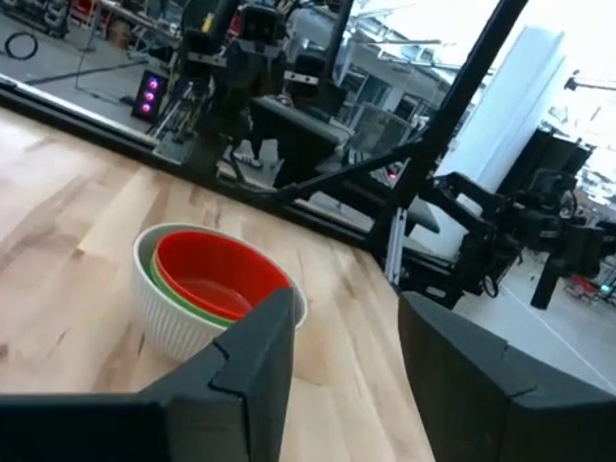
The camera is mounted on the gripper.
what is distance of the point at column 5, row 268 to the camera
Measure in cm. 34.6 cm
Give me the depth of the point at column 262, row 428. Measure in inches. 2.7 in
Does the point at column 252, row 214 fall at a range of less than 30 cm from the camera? No
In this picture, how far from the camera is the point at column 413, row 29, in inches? 165.5 in
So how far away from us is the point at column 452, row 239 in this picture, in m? 0.996 m
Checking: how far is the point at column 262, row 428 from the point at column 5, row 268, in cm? 36.8 cm
